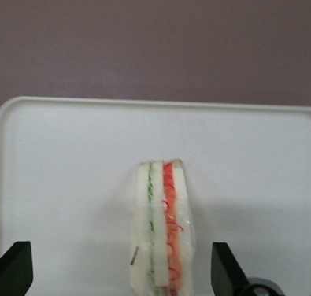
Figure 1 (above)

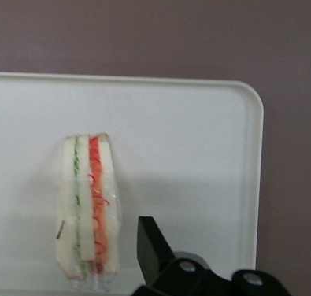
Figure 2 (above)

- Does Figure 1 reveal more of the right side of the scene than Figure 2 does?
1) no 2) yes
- 1) no
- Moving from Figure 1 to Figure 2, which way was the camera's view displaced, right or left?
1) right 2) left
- 1) right
